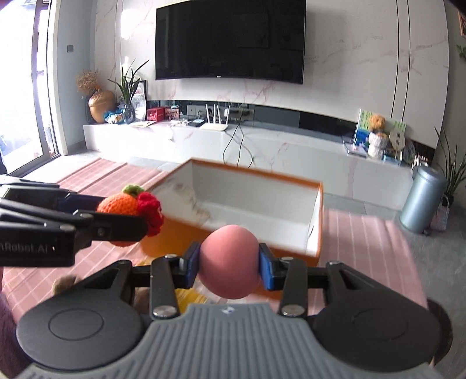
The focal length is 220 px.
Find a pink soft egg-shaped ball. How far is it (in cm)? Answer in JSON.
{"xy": [229, 258], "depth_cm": 12.1}
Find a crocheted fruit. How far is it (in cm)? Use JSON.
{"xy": [133, 201], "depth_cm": 15.3}
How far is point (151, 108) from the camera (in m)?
1.847
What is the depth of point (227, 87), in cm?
155.4
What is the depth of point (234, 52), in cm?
129.2
